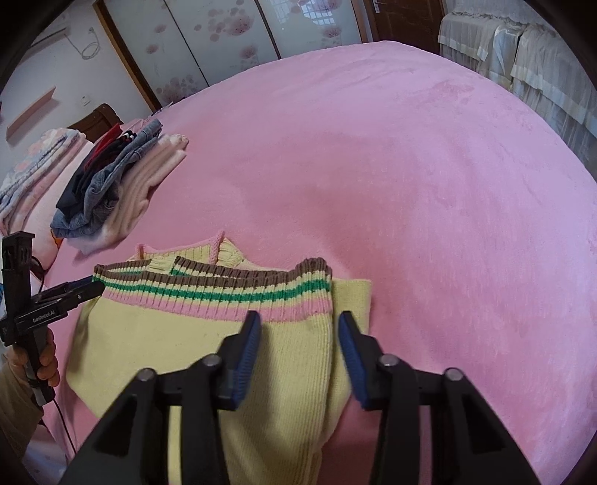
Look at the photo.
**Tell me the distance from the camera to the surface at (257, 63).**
About 134 cm.

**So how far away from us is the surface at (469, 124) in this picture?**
About 19 cm.

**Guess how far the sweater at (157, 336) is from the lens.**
About 14 cm.

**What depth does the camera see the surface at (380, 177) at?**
About 19 cm.

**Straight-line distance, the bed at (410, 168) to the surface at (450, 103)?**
About 20 cm.

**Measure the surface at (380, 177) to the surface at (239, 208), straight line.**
About 14 cm.

